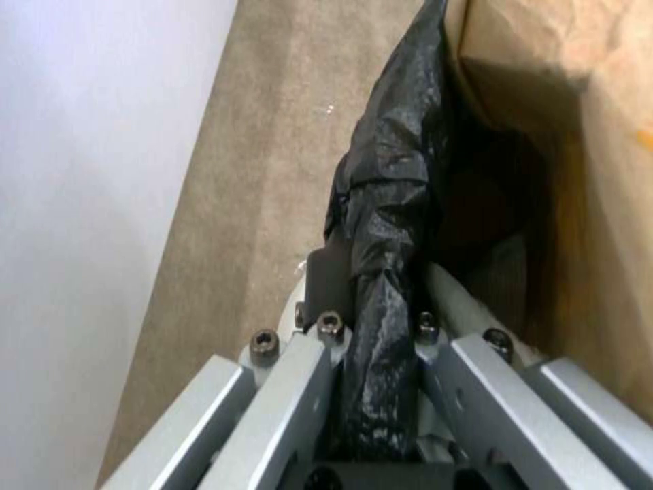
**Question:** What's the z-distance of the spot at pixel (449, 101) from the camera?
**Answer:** Around 115 mm.

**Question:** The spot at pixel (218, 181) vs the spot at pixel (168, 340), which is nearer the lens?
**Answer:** The spot at pixel (168, 340).

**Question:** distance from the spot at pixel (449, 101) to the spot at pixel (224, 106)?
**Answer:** Around 614 mm.

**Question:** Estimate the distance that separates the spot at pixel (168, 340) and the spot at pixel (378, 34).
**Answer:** Around 716 mm.

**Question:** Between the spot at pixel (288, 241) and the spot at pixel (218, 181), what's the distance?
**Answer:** Around 148 mm.

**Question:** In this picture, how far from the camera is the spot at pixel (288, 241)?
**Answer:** Around 582 mm.

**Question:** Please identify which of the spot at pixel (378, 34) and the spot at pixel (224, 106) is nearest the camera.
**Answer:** The spot at pixel (224, 106).

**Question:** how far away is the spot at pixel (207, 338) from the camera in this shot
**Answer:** Around 491 mm.

